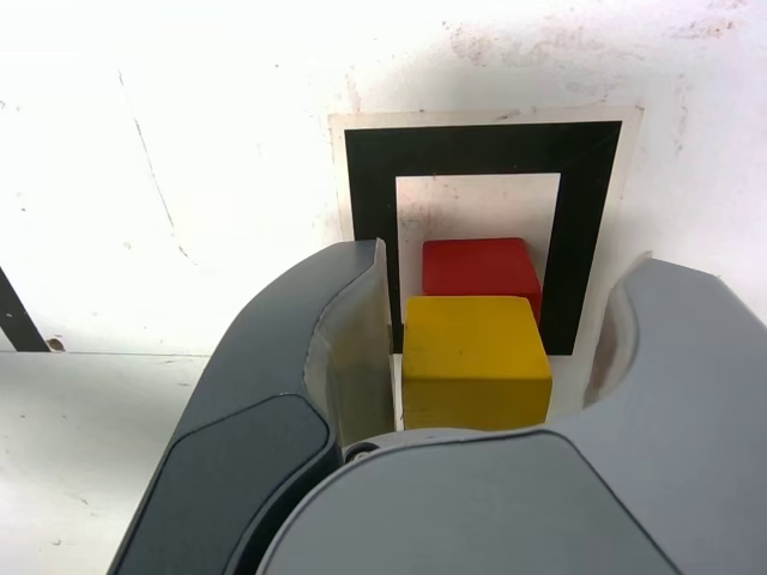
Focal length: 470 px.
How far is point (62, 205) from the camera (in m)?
0.20
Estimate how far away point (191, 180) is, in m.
0.19
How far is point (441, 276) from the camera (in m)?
0.17
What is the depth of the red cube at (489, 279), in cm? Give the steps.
Physical span ~ 4.0 cm
Opposite edges: (422, 279), (537, 279)
Span in pixels = 537 - 422 = 115 px
Depth = focal length * physical span / span in pixels = 470 * 4.0 / 115 = 16.3 cm
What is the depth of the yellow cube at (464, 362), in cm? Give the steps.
Physical span ~ 3.9 cm
Opposite edges: (403, 362), (547, 362)
Span in pixels = 547 - 403 = 144 px
Depth = focal length * physical span / span in pixels = 470 * 3.9 / 144 = 12.7 cm
